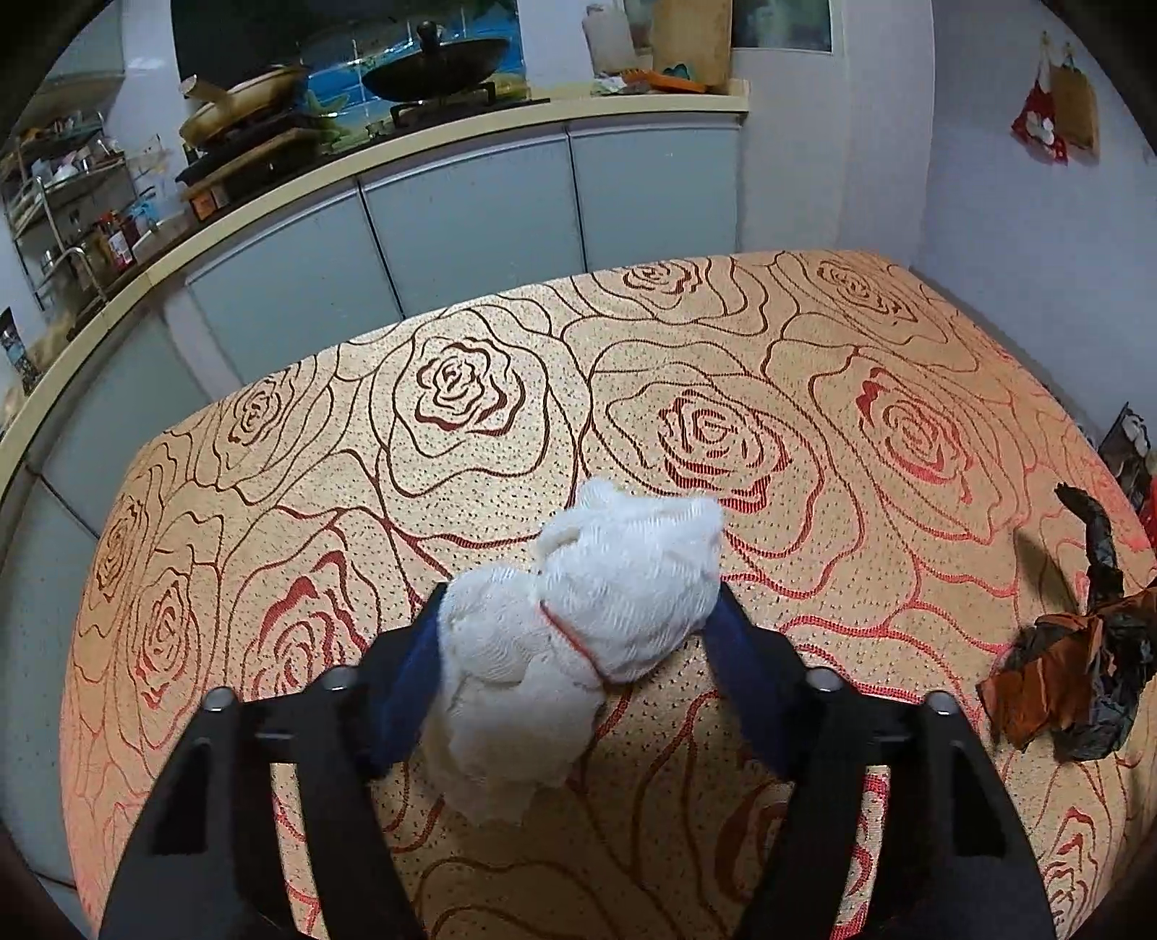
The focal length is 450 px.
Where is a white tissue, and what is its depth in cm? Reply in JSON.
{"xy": [628, 569], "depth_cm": 9.0}
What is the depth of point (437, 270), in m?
0.703
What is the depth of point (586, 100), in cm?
56.2
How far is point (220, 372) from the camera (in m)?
0.639
